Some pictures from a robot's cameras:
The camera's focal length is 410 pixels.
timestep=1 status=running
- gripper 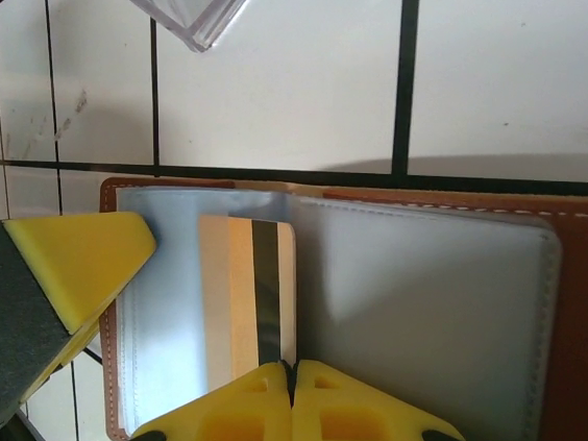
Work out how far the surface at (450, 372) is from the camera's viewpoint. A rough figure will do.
approximately 8 cm
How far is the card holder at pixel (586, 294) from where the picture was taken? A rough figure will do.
approximately 6 cm
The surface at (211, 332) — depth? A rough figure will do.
approximately 12 cm
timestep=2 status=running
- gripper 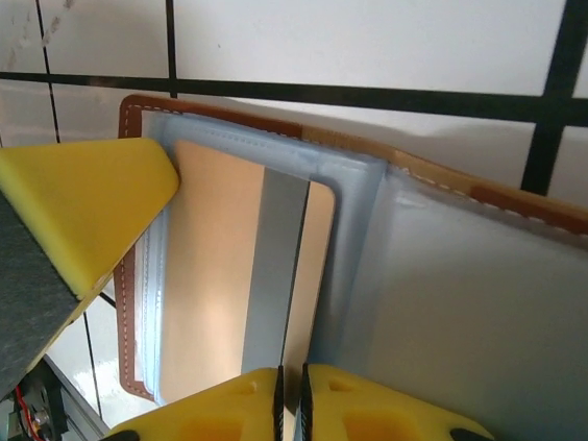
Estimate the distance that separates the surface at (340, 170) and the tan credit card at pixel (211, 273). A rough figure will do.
approximately 5 cm
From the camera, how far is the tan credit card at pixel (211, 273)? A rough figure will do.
approximately 11 cm
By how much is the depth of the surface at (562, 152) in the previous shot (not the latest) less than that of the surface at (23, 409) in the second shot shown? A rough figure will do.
28 cm
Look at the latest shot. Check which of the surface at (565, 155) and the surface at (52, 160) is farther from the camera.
the surface at (52, 160)
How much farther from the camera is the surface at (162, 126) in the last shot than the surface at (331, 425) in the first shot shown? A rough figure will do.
5 cm
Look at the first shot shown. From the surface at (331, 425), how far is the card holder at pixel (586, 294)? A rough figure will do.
approximately 5 cm
